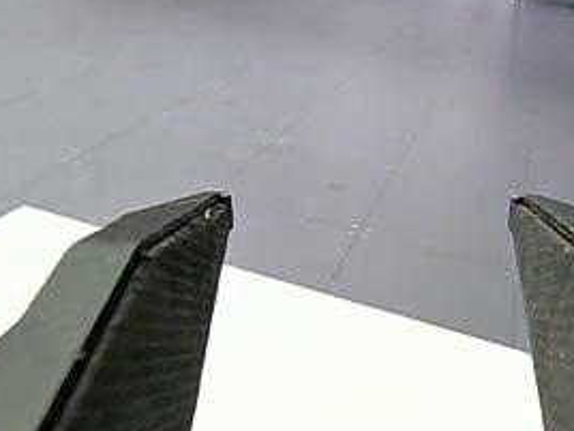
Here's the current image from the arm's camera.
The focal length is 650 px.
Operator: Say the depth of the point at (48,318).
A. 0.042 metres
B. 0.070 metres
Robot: B.
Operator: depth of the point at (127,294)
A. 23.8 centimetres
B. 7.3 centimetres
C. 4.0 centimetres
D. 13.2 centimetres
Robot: B.
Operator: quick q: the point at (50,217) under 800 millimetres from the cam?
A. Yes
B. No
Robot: A.
